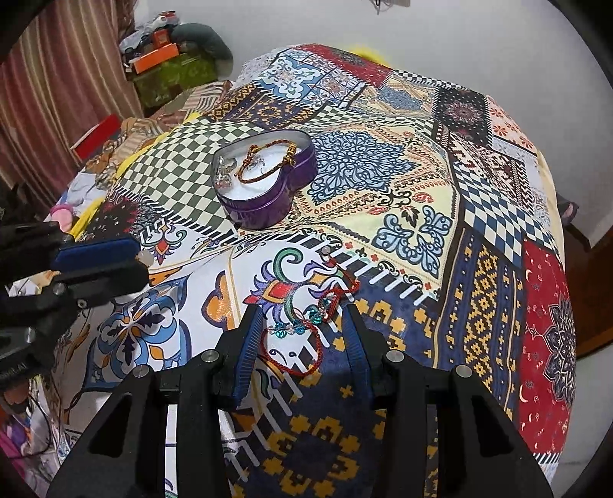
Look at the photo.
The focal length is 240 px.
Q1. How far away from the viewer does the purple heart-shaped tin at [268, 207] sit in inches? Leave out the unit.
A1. 7.0

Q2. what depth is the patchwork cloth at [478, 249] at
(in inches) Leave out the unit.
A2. 5.8

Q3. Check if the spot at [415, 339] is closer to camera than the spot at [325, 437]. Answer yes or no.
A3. No

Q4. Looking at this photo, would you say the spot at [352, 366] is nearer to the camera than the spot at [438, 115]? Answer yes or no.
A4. Yes

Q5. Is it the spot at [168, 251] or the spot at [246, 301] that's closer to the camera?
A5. spot at [246, 301]

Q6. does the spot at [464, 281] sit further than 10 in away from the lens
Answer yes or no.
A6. No

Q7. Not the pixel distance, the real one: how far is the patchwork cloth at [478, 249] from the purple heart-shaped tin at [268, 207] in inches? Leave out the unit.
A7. 6.7

